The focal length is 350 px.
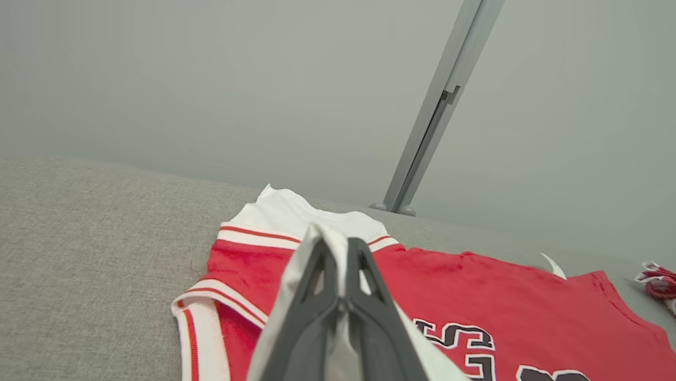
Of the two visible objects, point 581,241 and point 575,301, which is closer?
point 575,301

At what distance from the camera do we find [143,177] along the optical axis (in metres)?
0.35

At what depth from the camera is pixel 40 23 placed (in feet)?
1.58

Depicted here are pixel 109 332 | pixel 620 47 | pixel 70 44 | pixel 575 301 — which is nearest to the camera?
pixel 109 332

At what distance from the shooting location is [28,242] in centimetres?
23.3

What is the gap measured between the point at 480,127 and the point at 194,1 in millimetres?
526

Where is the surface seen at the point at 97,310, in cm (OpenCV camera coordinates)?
(-13.6, 6.8, 20.0)

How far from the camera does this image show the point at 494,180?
0.74 m

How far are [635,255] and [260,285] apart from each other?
1.05 m

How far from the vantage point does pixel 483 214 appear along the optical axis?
784 mm

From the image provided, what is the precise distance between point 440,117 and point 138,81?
0.50 meters

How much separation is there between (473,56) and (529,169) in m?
0.28

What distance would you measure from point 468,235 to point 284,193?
0.23 m

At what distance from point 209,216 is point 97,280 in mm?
107

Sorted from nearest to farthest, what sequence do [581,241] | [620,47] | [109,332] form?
1. [109,332]
2. [620,47]
3. [581,241]

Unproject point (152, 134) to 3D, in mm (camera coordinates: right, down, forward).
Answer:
(-301, -90, 585)

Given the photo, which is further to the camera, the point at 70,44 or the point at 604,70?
the point at 604,70

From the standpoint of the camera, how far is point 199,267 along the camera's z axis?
0.827ft

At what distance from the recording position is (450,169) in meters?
0.72

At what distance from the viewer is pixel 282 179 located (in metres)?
0.67

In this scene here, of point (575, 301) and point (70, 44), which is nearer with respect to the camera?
point (575, 301)

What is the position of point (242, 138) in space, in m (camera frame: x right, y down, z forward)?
(-0.163, -0.087, 0.614)

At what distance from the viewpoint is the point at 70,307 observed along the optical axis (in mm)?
198
